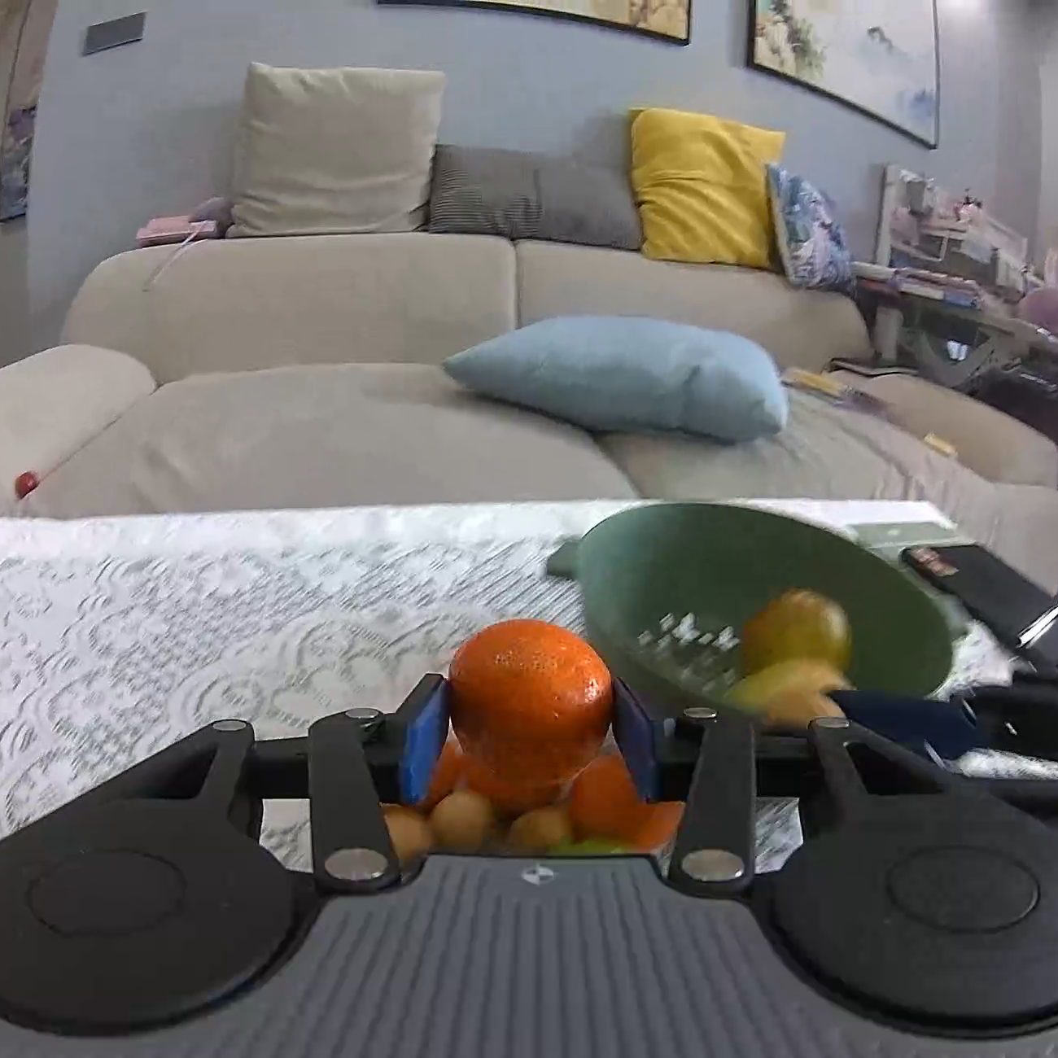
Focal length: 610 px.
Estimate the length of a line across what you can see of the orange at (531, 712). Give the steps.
Physical size ≈ 4.2 cm
Edge pixels: (528, 620), (535, 787)
Size in pixels = √((535 − 528)² + (787 − 620)²) = 167 px
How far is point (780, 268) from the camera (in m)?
1.37
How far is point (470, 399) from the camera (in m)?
0.81
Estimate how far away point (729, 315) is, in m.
1.32
